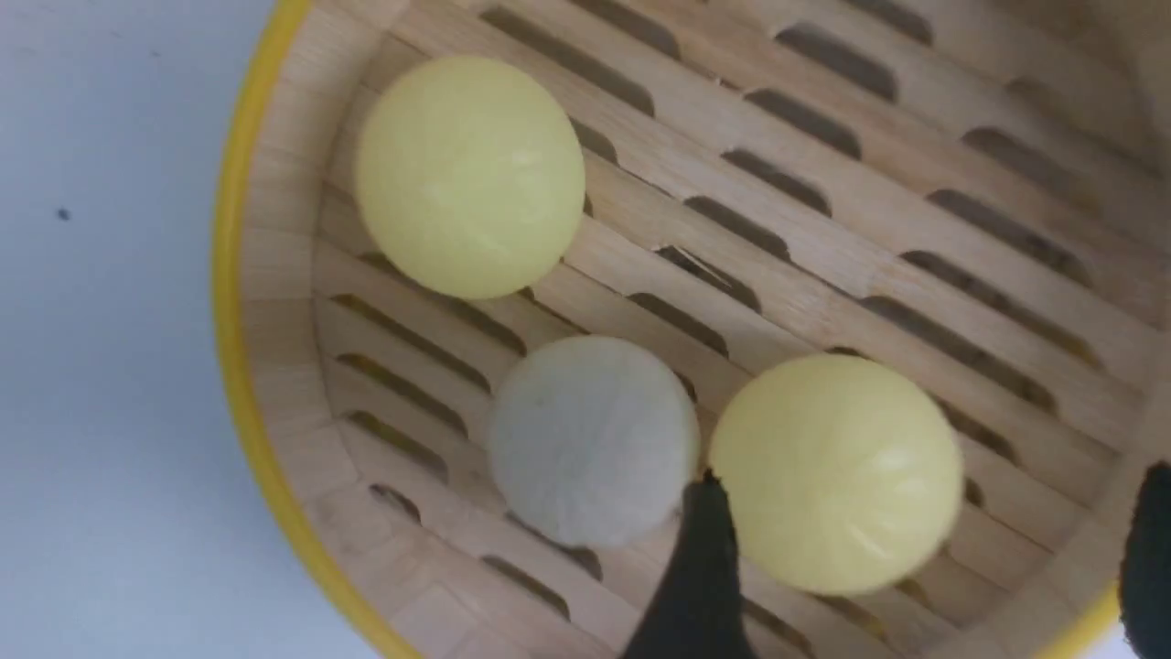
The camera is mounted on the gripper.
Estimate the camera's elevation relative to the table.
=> 253 mm
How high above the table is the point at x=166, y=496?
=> 0 mm
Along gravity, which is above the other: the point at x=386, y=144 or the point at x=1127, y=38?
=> The point at x=386, y=144
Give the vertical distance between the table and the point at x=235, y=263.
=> 62 mm
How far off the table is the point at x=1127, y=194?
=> 32 mm
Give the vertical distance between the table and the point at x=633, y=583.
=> 28 mm
